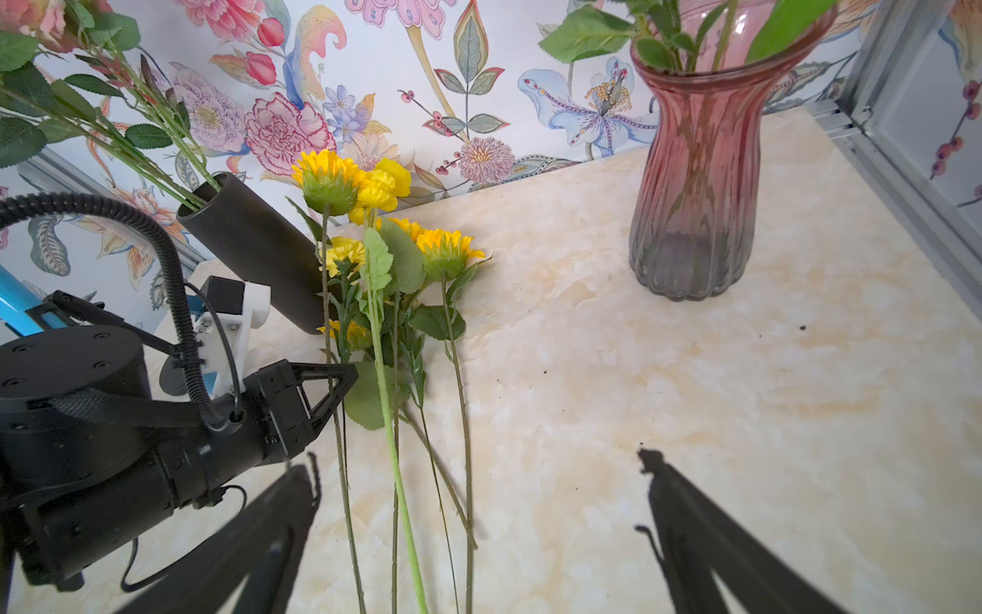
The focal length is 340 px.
Q1. Test item: indicate whether the dark vase at (250, 237) is located left or right of the gripper.
A1. Left

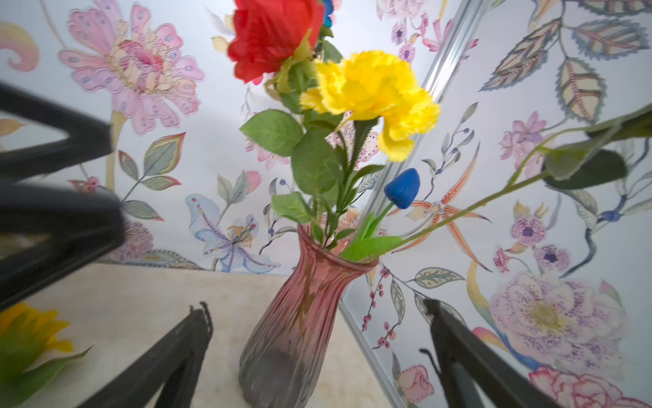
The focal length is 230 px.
Q2. Test item: indicate whether the pink vase is located left or right of the gripper.
A2. Left

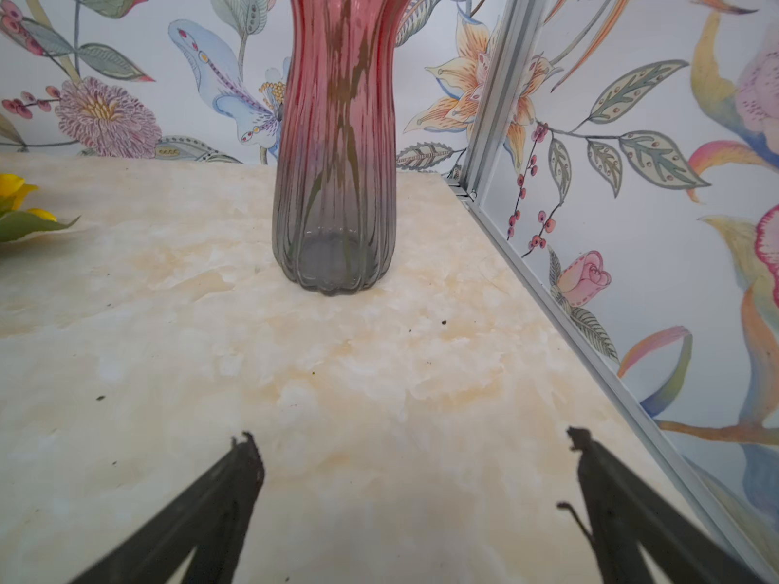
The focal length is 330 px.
Q3. Test item: indicate whether the pink vase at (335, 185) is located left or right of the gripper.
A3. Left

